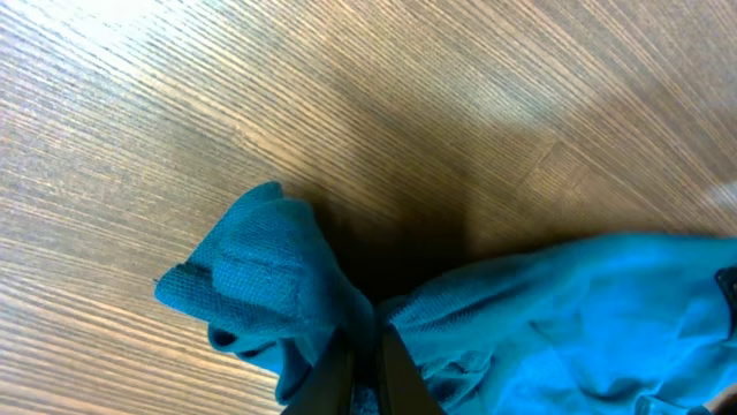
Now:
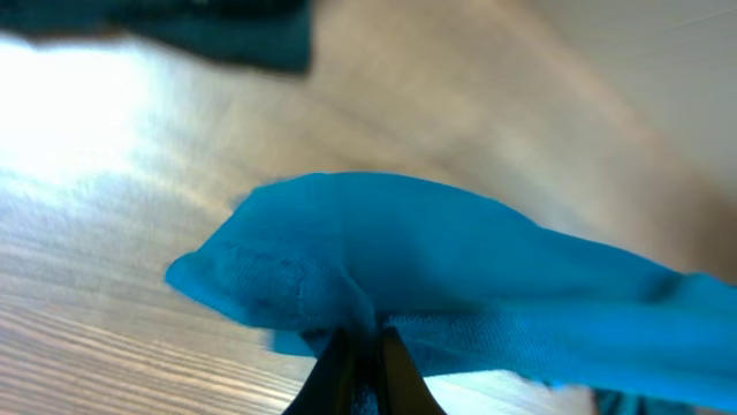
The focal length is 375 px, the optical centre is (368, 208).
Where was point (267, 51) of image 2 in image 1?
out of view
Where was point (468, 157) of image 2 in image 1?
[717, 113]
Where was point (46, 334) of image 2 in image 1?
[42, 307]
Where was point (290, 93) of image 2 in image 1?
out of view
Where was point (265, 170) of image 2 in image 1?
[379, 99]
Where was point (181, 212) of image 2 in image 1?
[230, 158]
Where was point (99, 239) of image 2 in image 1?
[100, 187]
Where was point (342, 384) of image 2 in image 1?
on the gripper
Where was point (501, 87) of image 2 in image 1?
out of view
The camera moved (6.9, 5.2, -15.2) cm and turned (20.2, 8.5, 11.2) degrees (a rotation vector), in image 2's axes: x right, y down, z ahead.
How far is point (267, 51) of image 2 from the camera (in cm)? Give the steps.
In image 1: out of view, so can't triangulate
Depth by eye ≈ 32.0 cm
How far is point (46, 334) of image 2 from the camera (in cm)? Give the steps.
In image 1: (42, 307)
Lens distortion: small
Corrected for the turn = (42, 307) rotated by (-20.2, -8.5, -11.2) degrees = (-121, 613)
Shift in y = 613 - 334 = 279 px
Pixels from centre = 613 - 208 = 405 px
Depth = (focal length × move down - pixels from centre × move ahead) / shift = (375 × 5.2 - 405 × (-15.2)) / 279 = (1950 - (-6156)) / 279 = 8106 / 279 = 29.1 cm
